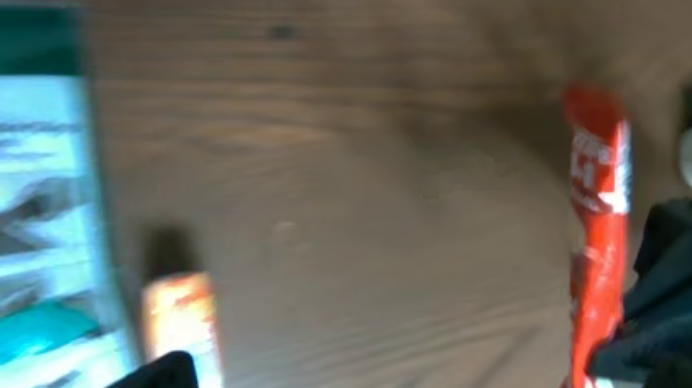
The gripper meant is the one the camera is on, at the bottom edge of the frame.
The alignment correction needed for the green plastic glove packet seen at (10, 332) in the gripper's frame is 18 centimeters left and 9 centimeters down.
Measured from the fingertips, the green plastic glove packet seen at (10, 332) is 24 centimeters away.
